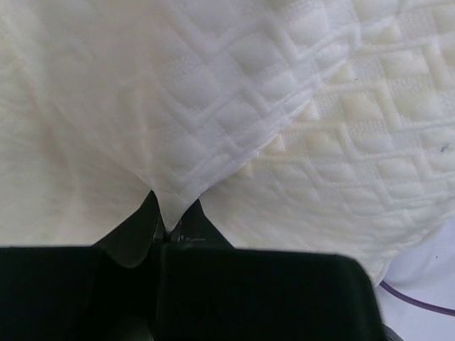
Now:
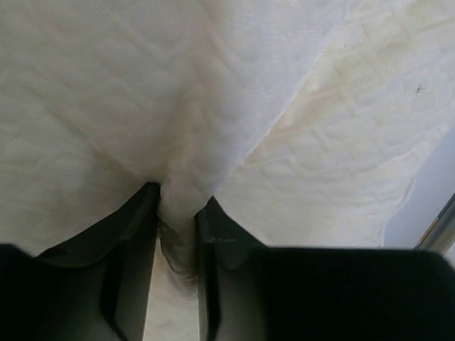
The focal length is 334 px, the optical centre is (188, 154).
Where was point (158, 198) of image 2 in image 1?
moved
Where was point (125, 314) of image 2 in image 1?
on the gripper
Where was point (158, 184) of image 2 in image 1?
moved
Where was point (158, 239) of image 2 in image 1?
moved
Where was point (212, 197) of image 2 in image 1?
on the gripper
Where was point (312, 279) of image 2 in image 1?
on the gripper
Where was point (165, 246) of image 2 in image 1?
moved
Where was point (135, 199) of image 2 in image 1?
on the gripper
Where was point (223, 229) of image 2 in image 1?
on the gripper
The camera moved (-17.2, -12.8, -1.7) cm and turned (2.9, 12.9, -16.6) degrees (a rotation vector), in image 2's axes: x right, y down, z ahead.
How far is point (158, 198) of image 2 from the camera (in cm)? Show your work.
Match in image 1: it moved, so can't triangulate
Depth by eye ~ 13.2 cm
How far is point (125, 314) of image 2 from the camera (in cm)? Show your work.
Match in image 1: it moves with the camera, so can't triangulate
Depth by eye ~ 8.9 cm
